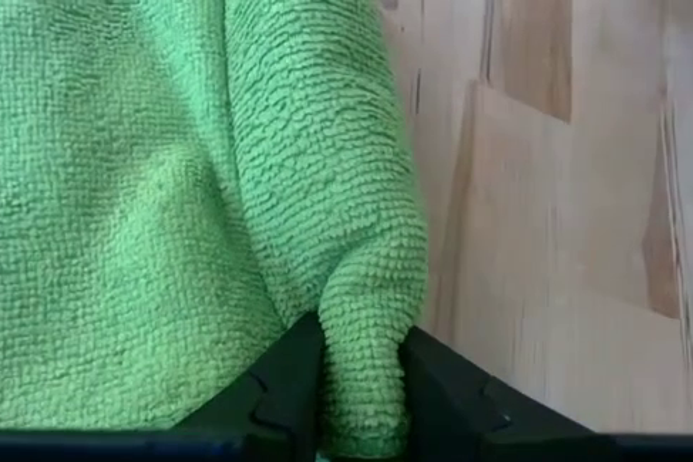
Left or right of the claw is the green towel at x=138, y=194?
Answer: Left.
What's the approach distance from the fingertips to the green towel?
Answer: About 1.1 cm.
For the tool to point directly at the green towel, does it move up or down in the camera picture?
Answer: Up.
